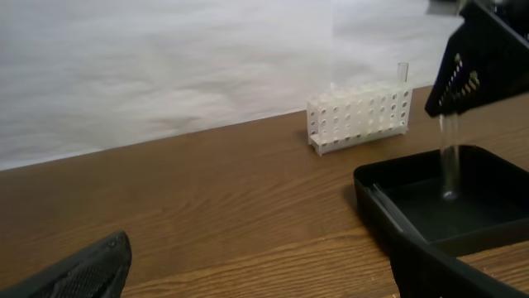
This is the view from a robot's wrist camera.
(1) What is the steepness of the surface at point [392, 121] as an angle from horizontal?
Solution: 89°
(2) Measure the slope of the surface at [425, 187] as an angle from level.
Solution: 2°
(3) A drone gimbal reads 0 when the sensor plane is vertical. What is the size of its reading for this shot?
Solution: 29°
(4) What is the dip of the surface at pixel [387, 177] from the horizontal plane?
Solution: 83°
